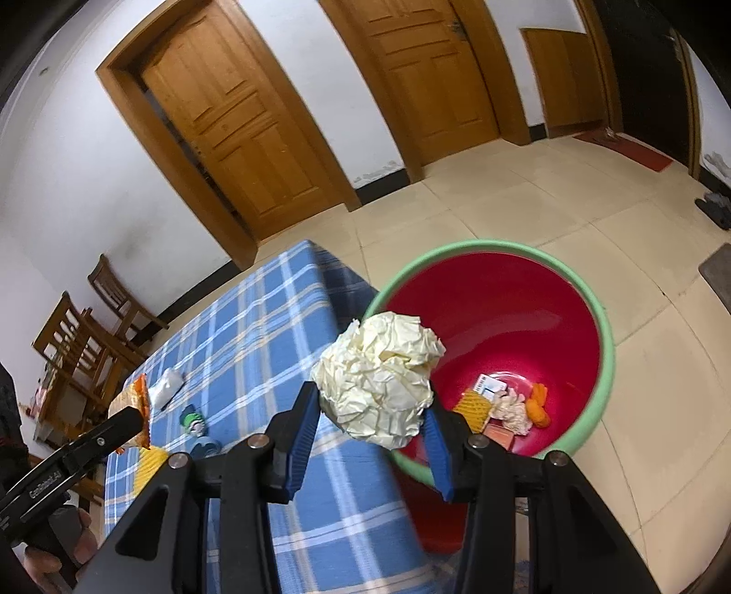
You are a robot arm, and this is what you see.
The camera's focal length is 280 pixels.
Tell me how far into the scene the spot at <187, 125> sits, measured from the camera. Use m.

1.32 m

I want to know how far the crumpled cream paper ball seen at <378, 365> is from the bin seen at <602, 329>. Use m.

0.19 m

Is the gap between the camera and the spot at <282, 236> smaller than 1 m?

no

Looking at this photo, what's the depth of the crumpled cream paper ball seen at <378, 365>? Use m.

0.10 m

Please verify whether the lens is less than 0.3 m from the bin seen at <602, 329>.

yes

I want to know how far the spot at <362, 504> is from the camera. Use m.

0.15 m

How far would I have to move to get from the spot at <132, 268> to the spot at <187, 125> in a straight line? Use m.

1.19 m

